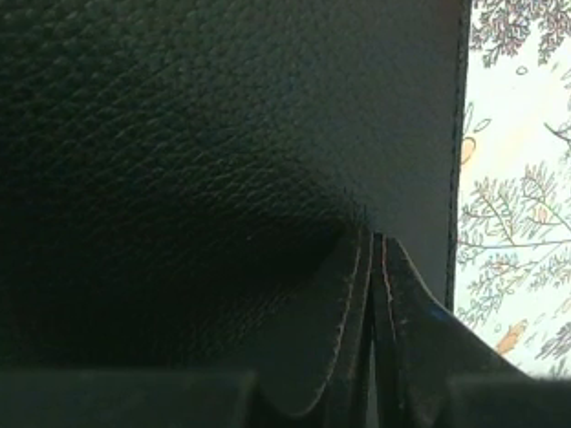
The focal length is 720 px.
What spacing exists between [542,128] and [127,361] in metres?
0.155

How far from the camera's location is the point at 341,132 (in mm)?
130

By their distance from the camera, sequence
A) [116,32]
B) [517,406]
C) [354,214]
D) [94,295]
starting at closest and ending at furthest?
[517,406], [116,32], [94,295], [354,214]

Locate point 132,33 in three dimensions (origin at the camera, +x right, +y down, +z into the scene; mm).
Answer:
(-20, -24, 97)

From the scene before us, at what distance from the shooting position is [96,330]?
121mm

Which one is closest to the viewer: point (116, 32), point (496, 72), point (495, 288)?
point (116, 32)

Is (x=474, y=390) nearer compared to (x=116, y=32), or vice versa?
(x=474, y=390)

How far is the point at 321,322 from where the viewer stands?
0.316 feet

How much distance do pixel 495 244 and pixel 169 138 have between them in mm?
167

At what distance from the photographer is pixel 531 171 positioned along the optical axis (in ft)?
0.773

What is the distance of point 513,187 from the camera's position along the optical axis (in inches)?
9.15

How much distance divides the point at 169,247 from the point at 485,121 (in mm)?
115

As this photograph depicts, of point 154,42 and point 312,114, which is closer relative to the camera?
point 154,42

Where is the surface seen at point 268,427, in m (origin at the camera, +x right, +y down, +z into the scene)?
(-0.001, 0.012, 0.041)

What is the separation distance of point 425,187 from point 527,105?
0.230 ft

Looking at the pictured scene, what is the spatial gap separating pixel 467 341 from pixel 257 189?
0.158 ft

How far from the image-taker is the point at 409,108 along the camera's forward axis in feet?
0.462

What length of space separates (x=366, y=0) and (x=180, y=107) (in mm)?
37

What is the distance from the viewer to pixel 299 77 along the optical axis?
0.118m

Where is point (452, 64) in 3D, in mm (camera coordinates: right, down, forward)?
(35, -32, 148)

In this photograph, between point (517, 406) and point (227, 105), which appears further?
point (227, 105)

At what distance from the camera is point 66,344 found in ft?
0.396

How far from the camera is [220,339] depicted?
137mm
